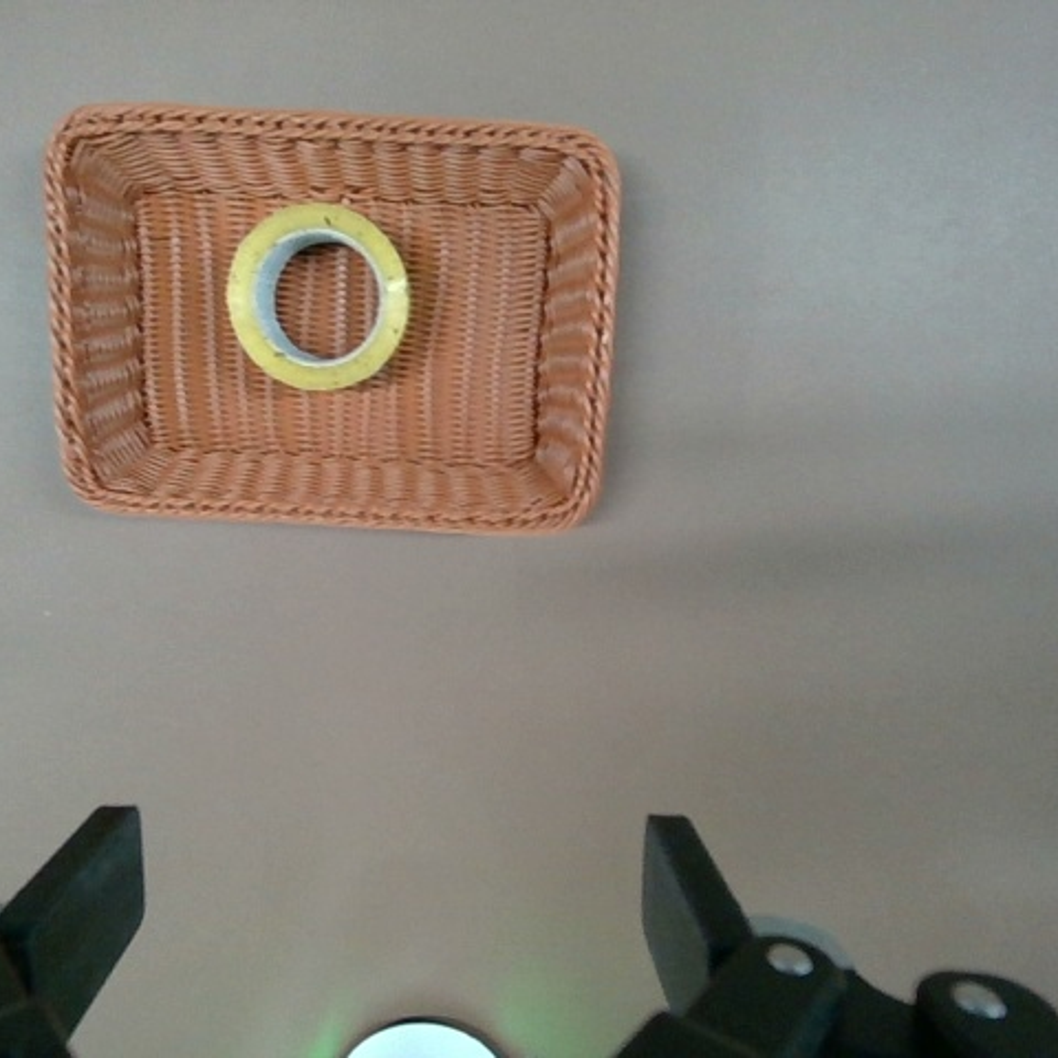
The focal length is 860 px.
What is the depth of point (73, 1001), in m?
0.12
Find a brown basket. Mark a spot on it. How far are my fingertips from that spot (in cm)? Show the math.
Where the fingertips would meet: at (394, 861), depth ~ 16.4 cm
Brown basket: at (472, 435), depth ~ 59.3 cm
Ahead = object depth - fingertip depth = 59.3 - 16.4 = 42.9 cm
Right of the fingertips ~ 2.8 cm
Down from the fingertips ~ -13.4 cm
Distance = sqrt(ahead**2 + right**2 + down**2) = sqrt(42.9**2 + 2.8**2 + (-13.4)**2) = 45.0 cm
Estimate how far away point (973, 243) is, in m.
0.57
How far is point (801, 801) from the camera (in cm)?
65.9
